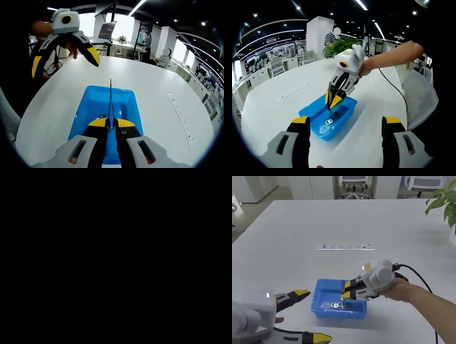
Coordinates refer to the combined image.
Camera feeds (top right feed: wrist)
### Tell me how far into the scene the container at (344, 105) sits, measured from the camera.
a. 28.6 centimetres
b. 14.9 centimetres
a

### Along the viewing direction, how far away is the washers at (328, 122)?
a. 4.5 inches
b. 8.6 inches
b

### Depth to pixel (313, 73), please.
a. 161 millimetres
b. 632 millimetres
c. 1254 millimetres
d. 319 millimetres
b

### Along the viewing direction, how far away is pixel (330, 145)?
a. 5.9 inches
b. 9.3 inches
a

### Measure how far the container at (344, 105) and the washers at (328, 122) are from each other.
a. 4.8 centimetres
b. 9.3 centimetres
b

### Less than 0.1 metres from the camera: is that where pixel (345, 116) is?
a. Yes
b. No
b

